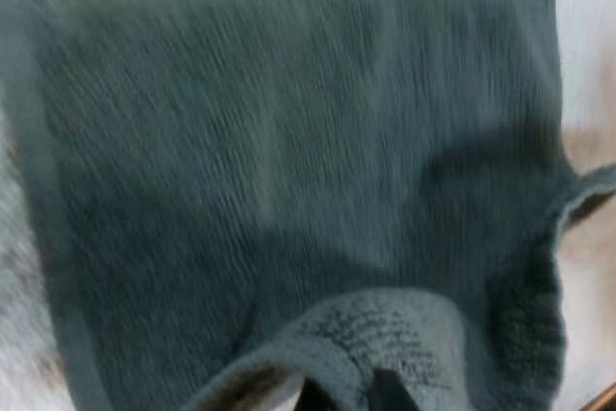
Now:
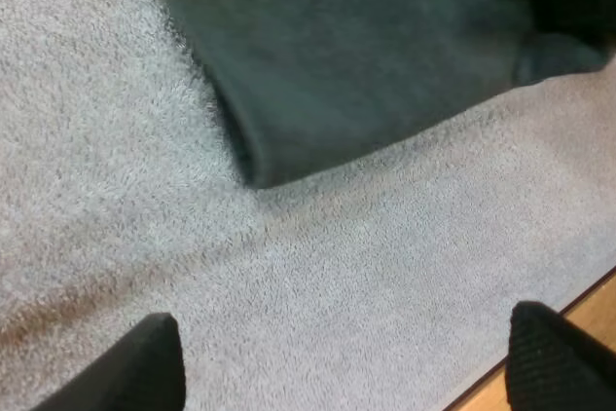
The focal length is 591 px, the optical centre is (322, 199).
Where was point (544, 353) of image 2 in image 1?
on the gripper
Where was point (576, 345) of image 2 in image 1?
on the gripper
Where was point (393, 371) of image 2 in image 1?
out of view
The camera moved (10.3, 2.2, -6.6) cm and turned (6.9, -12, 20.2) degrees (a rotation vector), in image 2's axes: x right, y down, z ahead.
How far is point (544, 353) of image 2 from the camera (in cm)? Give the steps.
Match in image 1: it moves with the camera, so can't triangulate
Depth by eye ~ 8.8 cm
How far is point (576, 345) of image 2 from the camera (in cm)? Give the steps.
Match in image 1: it moves with the camera, so can't triangulate
Depth by eye ~ 8.2 cm
